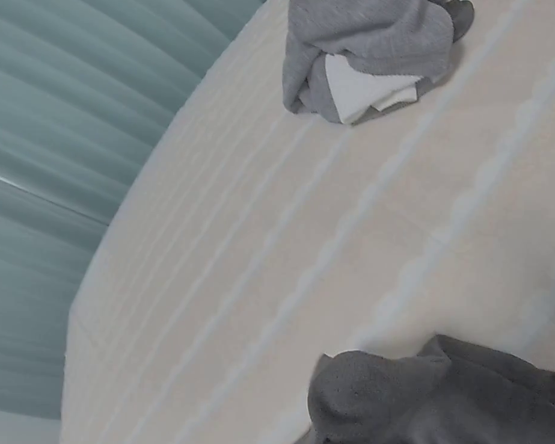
20 centimeters: is point (x=278, y=175) farther than that from the camera? Return a boolean. Answer: True
200 centimeters: is point (x=261, y=50) farther than that from the camera? Return a boolean. Answer: False
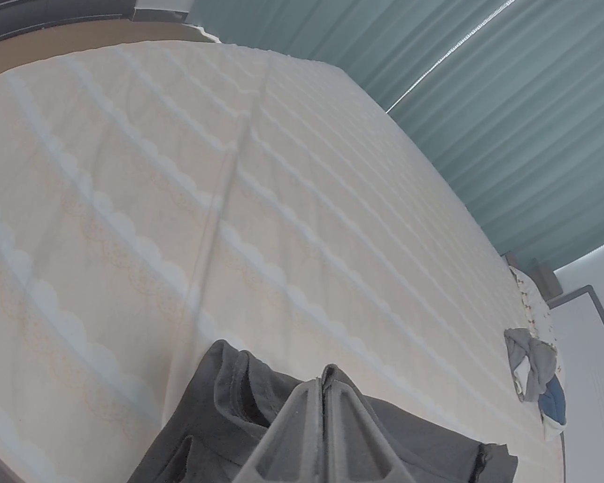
50 centimeters: is point (x=308, y=47) farther than that from the camera? Return a boolean. Answer: True
130 centimeters: is point (x=483, y=311) farther than that from the camera? Return a boolean. Answer: False
